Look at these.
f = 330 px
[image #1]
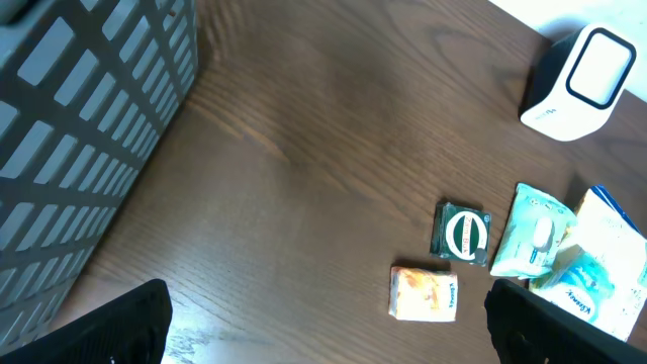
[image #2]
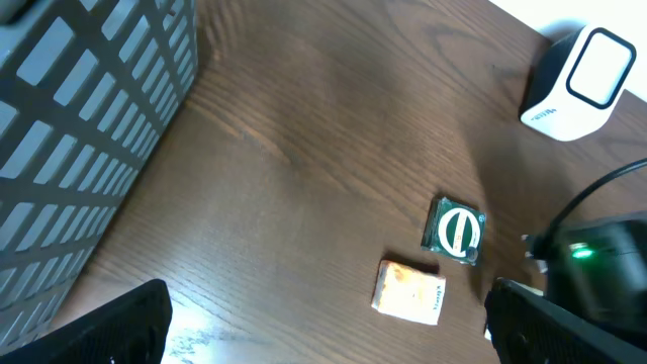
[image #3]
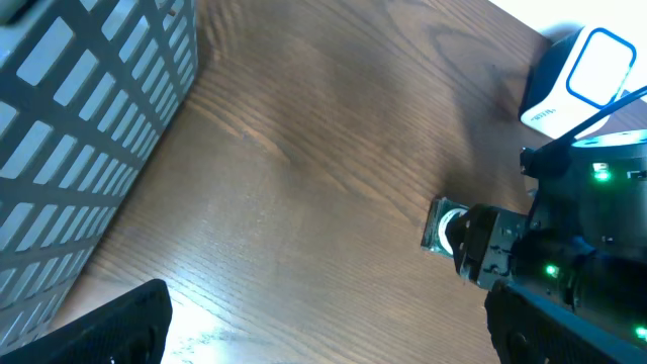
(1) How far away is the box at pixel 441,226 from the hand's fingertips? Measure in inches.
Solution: The box at pixel 441,226 sits 12.6 inches from the gripper's fingertips.
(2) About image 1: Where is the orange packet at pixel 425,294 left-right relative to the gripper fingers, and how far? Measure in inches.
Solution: Seen from the wrist camera, the orange packet at pixel 425,294 is offset from the fingertips by 4.2 inches right.
